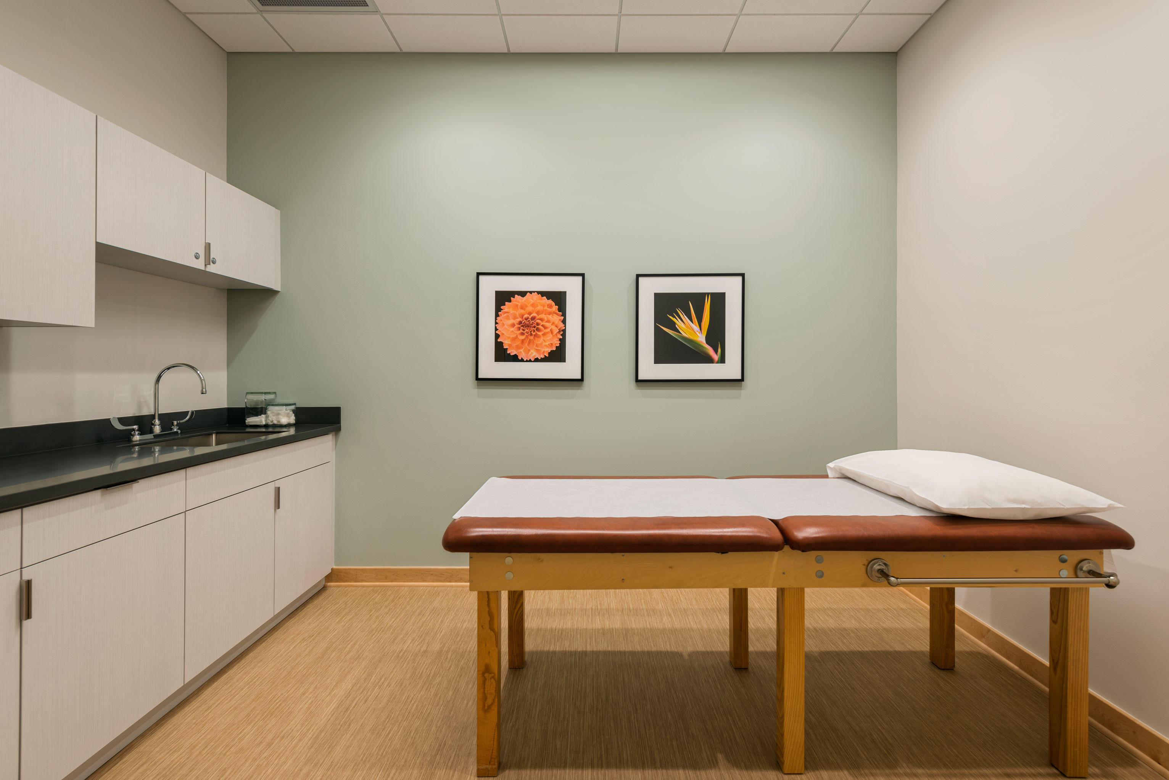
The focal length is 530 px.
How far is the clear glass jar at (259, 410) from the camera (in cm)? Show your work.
Edge pixels: (260, 391), (260, 425)
True size ~ 18.1 cm
Size in the image = 425 - 391 = 34 px
Distance from the camera = focal length * true size / size in the image = 530 * 18.1 / 34 = 282.1 cm
